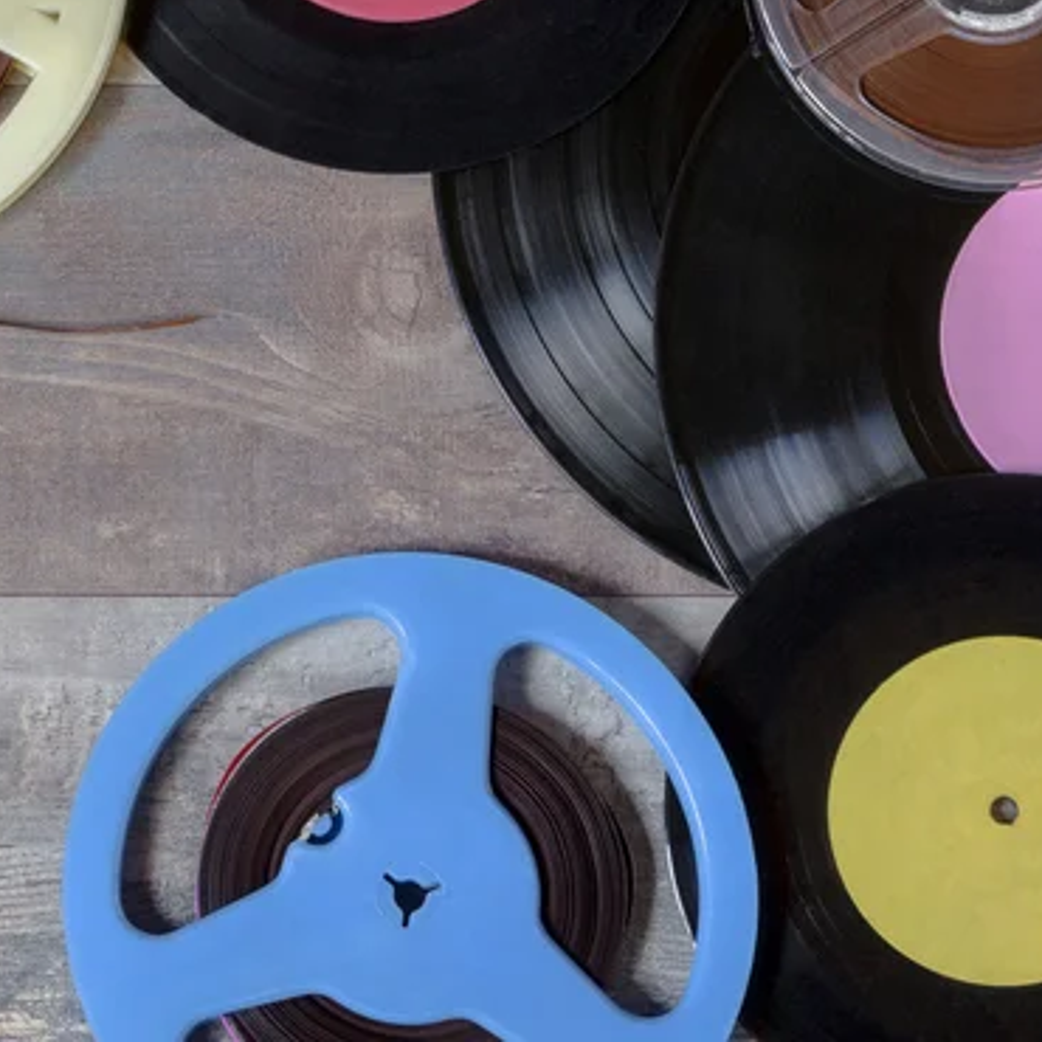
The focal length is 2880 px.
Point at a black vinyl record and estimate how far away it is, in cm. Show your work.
Pixel: (804, 328)
Opposite edges: (758, 63), (804, 530)
Size in pixels = √((804 - 758)² + (530 - 63)²) = 469 px
Physical size ≈ 11.9 cm
Depth = focal length · physical size / size in pixels = 2880 · 11.9 / 469 = 73.1 cm
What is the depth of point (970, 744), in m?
0.73
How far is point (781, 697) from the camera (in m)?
0.73
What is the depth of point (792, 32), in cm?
73.5
